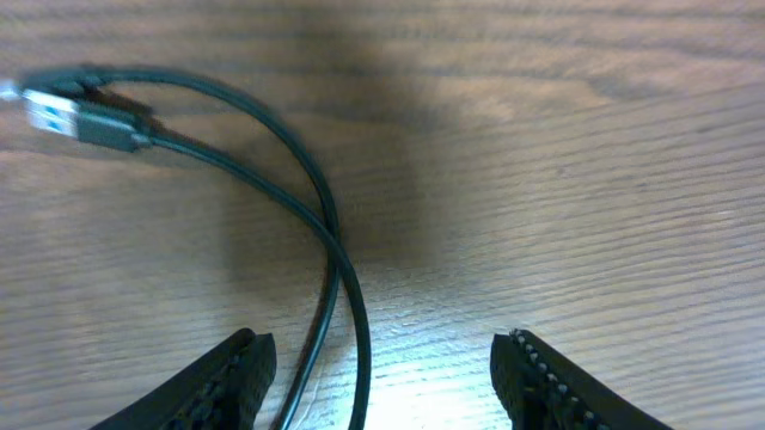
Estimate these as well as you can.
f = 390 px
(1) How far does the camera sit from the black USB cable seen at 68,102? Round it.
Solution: It's 0.12 meters away.
